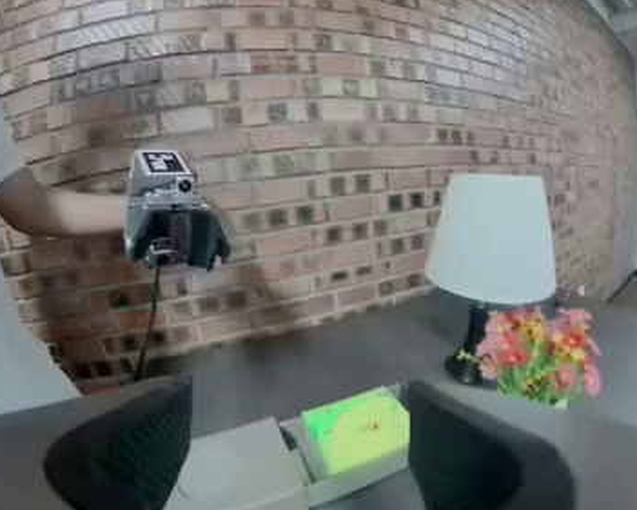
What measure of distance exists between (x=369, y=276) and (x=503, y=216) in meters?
0.451

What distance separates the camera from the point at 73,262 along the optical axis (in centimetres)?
48.6

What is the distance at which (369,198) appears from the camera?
0.708 m

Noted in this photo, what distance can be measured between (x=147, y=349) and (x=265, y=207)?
46.0cm

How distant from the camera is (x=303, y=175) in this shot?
634 millimetres

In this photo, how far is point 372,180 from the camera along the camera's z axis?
702mm

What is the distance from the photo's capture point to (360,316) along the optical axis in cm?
75.8

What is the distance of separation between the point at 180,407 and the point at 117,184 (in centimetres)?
60.2

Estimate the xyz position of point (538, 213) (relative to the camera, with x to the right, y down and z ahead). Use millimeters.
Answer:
(308, -57, 329)

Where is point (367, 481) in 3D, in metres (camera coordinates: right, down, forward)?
(0.065, 0.281, 0.284)

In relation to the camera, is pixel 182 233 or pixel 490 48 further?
pixel 490 48

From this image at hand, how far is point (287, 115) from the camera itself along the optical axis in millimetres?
589

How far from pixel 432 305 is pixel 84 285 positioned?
920mm

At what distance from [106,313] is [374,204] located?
2.399 feet

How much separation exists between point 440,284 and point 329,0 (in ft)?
2.407

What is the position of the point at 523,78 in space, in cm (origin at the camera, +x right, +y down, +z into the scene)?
(83.8, -69.7, 85.4)

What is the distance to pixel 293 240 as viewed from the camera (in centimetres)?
65.9

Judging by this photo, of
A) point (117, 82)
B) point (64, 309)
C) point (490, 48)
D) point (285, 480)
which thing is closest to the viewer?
point (285, 480)

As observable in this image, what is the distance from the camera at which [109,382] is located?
568 mm

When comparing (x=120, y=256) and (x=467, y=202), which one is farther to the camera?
(x=120, y=256)

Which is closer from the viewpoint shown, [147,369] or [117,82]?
[117,82]

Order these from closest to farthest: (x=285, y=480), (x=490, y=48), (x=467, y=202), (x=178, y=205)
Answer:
(x=285, y=480) < (x=178, y=205) < (x=467, y=202) < (x=490, y=48)

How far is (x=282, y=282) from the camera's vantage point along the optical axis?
673 mm
